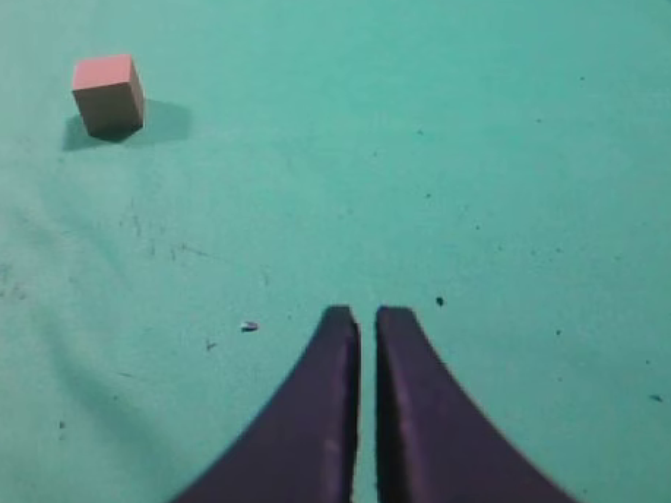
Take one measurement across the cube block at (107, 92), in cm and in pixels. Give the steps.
Actual size ≈ 4.7 cm
Edge pixels: (98, 57), (119, 138)
Size in the image = √((119 - 98)² + (138 - 57)²) = 84 px
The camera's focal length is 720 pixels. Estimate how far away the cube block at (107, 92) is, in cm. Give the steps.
Depth = focal length · actual size / size in the image = 720 · 4.7 / 84 = 40.3 cm
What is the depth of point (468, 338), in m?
0.28
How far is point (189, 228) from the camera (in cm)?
33.8
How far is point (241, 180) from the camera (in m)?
0.36
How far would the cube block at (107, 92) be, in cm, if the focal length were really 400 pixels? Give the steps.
Depth = focal length · actual size / size in the image = 400 · 4.7 / 84 = 22.4 cm
